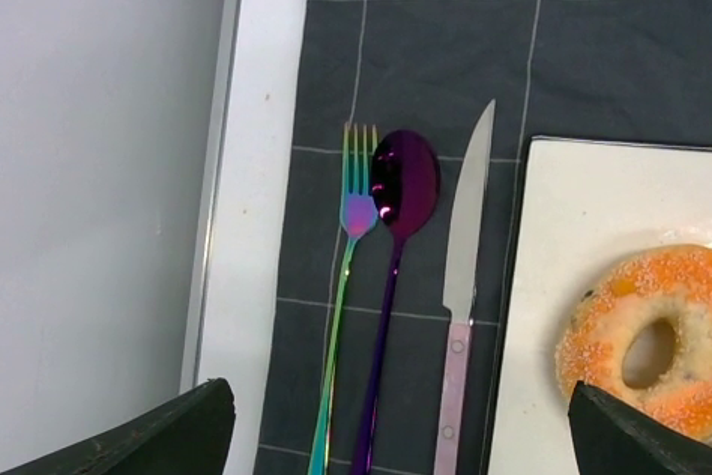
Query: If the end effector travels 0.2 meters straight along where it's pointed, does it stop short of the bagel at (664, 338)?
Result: No
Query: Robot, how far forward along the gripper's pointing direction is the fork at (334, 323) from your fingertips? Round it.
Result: Approximately 0.14 meters
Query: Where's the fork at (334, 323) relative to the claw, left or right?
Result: Left
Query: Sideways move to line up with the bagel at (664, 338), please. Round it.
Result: Right 0.11 meters
